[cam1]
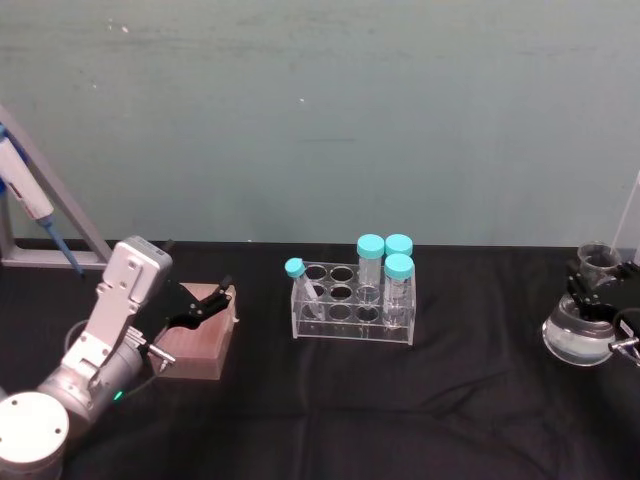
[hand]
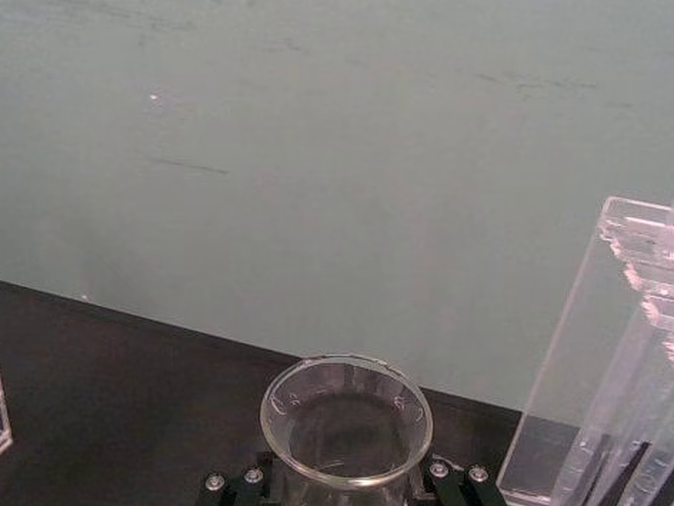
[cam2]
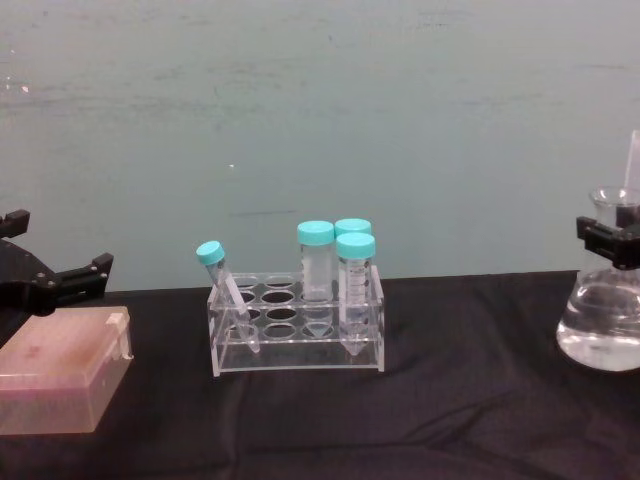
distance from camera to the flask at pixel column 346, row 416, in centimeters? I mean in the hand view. 15.9
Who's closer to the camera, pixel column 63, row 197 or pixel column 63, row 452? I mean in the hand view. pixel column 63, row 452
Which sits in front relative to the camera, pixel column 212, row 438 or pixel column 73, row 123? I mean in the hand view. pixel column 212, row 438
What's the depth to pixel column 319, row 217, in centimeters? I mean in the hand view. 76.8
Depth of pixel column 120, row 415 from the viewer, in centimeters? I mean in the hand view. 34.1
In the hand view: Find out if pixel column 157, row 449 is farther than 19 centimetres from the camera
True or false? true
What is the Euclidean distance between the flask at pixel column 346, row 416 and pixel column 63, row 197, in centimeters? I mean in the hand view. 81.1
